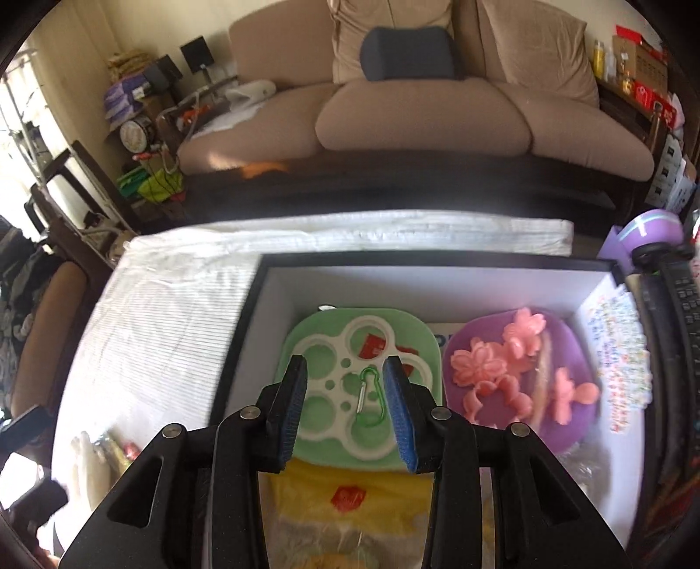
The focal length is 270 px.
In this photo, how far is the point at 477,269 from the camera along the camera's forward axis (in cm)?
16.9

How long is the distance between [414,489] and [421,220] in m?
0.28

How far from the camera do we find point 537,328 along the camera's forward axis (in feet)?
0.57

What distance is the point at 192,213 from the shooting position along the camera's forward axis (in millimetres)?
1174

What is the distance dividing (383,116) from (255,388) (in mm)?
758

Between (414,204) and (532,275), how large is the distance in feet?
2.49

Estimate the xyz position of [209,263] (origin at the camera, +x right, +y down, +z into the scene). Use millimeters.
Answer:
(-205, -42, 376)

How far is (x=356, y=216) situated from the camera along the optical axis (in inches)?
13.34

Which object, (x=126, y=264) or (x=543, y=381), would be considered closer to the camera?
(x=543, y=381)

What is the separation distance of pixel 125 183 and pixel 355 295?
1743 mm

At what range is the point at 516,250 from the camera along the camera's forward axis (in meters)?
0.26

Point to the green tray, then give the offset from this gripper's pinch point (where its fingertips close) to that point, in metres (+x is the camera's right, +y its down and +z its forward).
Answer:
(420, 333), offset (0.061, -0.002, 0.082)

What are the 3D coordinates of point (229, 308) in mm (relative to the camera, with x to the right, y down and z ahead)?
(-147, 23, 326)

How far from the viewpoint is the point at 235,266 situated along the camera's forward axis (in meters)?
0.36

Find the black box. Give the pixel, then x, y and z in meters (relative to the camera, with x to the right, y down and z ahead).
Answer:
(245, 342), at (-0.065, 0.034, 0.169)

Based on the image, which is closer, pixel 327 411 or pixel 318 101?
pixel 327 411

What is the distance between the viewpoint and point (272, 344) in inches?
8.15

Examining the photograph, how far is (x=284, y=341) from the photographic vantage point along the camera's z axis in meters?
0.23

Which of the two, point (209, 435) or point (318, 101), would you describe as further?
point (318, 101)
